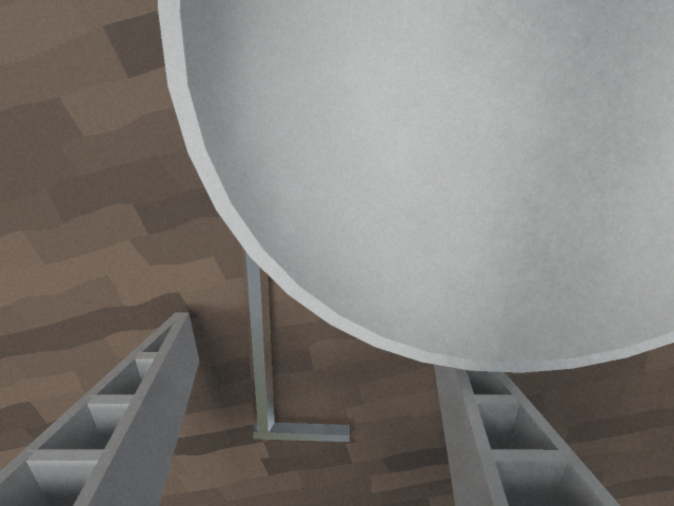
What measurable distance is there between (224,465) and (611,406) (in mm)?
130

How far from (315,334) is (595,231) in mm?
78

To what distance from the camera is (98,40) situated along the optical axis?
4.30 inches

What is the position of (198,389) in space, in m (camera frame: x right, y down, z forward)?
(-0.043, 0.042, 0.164)

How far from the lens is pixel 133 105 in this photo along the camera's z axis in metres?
0.116

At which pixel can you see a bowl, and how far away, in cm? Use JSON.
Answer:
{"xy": [498, 164], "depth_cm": 11.8}

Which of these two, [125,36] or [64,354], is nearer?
[125,36]

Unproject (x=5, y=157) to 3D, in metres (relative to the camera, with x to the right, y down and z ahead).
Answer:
(-0.077, -0.022, 0.124)

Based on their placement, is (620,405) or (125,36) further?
(620,405)

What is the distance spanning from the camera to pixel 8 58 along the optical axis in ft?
0.366

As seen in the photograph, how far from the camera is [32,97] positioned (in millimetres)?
116

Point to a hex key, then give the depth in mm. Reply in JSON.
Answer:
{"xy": [264, 372], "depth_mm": 152}

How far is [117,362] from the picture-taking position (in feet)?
0.520

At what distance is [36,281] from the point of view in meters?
0.143

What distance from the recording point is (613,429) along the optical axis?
171 mm

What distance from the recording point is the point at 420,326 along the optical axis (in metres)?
0.113

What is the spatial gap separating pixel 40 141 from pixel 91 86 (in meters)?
0.019

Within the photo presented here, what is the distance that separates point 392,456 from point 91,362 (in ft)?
0.335

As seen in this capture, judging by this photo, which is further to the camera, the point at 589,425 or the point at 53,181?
the point at 589,425
